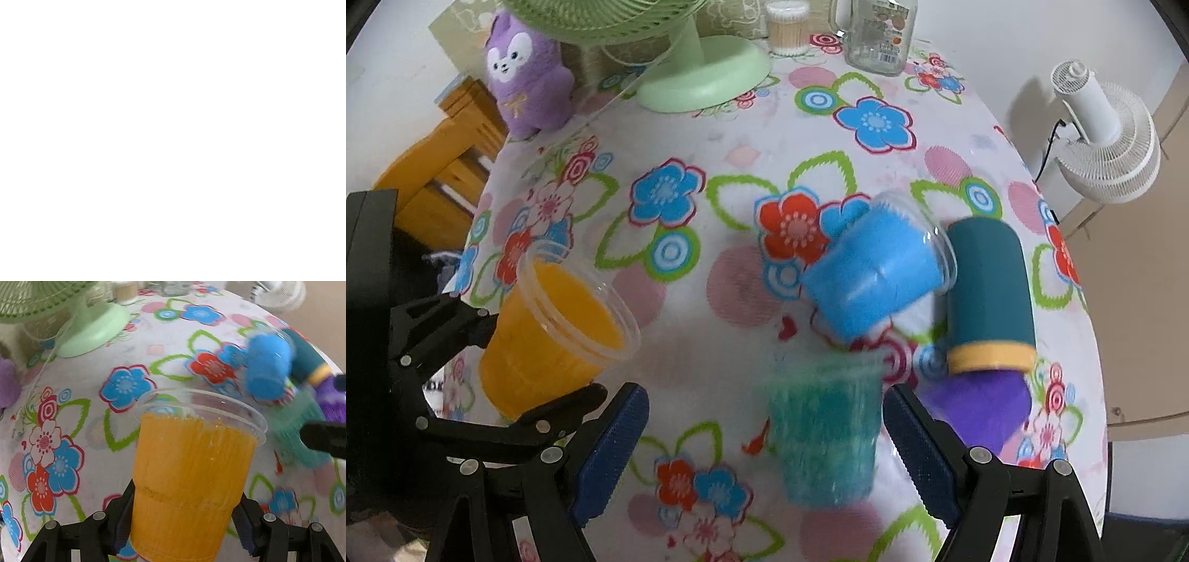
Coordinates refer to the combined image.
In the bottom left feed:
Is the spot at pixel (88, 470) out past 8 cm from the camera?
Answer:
yes
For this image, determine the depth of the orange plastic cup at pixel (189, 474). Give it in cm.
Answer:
roughly 6.6 cm
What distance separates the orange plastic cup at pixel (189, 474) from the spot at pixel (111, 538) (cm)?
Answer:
roughly 4.5 cm
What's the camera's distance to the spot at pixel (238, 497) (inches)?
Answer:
roughly 2.9 in
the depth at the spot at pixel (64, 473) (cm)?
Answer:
roughly 18.4 cm
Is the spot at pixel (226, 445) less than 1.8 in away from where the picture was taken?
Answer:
no
